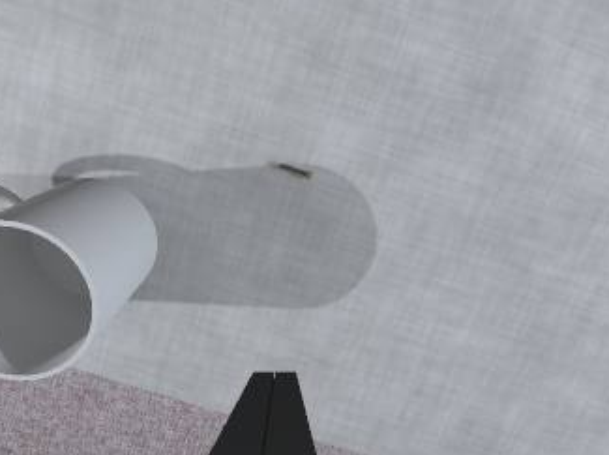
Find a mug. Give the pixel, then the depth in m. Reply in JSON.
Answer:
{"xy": [27, 279], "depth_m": 0.362}

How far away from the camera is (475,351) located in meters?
0.396

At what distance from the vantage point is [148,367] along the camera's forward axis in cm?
40.8

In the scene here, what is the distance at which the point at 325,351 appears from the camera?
0.400 m

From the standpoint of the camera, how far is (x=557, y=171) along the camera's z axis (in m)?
0.354

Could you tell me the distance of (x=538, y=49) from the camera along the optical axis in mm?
331

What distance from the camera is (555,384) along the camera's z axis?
40.3 centimetres

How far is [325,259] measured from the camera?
378 mm

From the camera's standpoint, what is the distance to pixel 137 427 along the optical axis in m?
1.165
